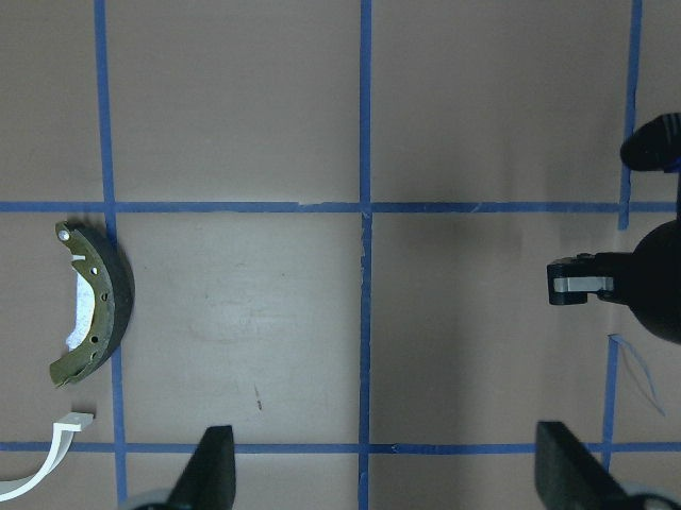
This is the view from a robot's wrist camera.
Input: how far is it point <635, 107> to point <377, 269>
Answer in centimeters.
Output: 27.8 centimeters
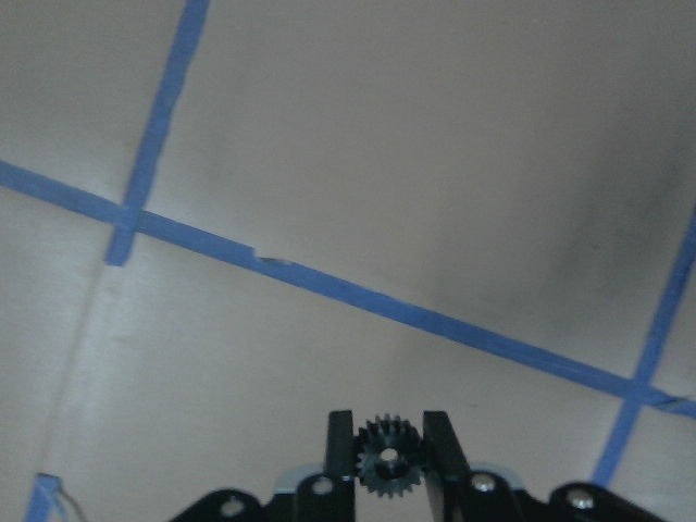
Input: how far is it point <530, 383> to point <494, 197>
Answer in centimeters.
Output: 8.9 centimeters
